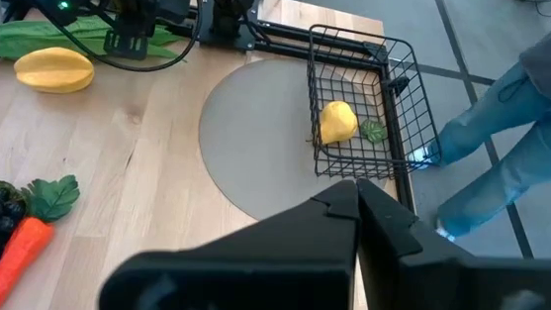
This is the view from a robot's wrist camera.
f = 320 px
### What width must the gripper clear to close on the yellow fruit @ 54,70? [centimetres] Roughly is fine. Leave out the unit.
7

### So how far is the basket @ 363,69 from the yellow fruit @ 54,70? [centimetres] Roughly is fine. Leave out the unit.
60

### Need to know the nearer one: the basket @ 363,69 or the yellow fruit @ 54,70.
yellow fruit

